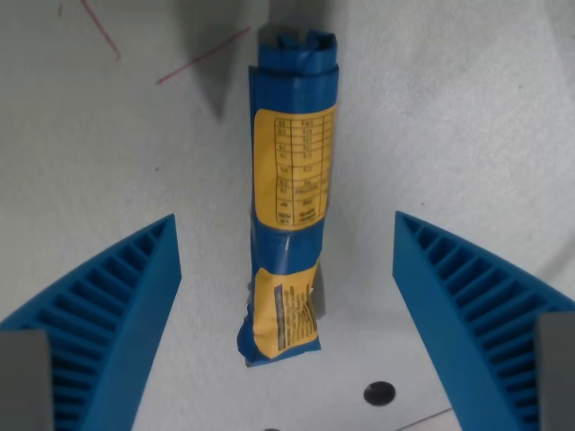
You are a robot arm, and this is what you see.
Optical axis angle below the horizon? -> 64°
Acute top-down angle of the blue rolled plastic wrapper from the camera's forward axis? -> 5°
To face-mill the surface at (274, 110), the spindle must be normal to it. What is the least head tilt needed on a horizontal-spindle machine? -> 56°
